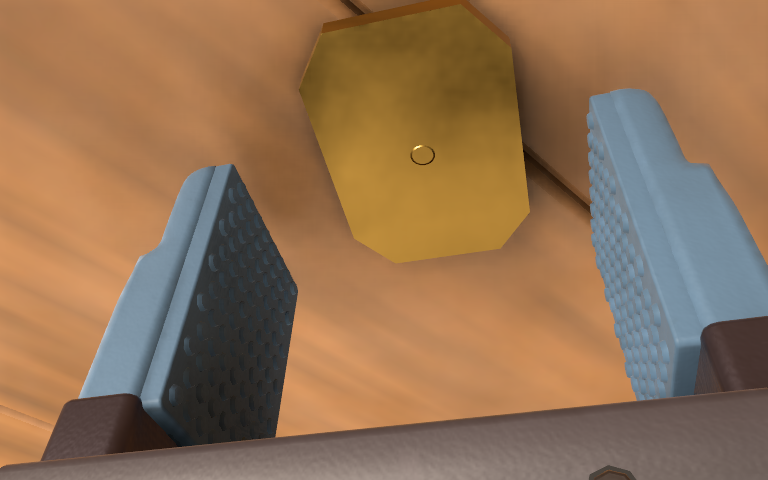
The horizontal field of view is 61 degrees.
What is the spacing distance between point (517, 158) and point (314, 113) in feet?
0.14

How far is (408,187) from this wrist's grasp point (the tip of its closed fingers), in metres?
0.01

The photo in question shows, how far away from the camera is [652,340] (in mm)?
85

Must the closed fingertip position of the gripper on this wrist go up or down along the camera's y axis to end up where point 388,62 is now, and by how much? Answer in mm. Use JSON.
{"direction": "up", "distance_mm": 26}

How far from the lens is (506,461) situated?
2.47 inches

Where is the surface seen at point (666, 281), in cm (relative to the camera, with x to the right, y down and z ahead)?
(3.5, 0.5, 8.1)

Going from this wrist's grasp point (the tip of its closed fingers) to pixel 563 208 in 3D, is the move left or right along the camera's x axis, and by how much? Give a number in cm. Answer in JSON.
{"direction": "right", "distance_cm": 3.3}

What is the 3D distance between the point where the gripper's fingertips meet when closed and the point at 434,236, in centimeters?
2.1

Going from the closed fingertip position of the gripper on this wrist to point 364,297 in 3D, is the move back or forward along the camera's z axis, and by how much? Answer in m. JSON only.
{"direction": "forward", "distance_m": 0.041}

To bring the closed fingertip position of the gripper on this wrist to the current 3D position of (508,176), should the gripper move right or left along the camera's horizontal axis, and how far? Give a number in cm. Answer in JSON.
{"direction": "right", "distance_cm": 1.8}

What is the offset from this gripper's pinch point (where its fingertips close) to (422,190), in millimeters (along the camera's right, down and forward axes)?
(1, -4, 10)

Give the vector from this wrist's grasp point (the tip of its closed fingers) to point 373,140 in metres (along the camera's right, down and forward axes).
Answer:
(-0.010, -0.013, 0.002)

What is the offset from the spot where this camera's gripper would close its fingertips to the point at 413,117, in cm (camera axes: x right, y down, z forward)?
(-0.2, -1.7, -0.3)

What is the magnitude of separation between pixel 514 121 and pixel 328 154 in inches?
1.49

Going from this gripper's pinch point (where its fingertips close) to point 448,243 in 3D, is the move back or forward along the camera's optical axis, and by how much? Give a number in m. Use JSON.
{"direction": "forward", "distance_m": 0.021}

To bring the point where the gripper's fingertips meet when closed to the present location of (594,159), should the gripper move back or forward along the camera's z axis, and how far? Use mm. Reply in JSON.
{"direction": "back", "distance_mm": 18}

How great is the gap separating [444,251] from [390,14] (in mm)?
58

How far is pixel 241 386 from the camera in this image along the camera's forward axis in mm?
112

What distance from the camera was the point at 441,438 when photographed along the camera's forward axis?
66mm

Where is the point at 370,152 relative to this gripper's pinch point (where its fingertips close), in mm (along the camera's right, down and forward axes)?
(-10, -11, 4)
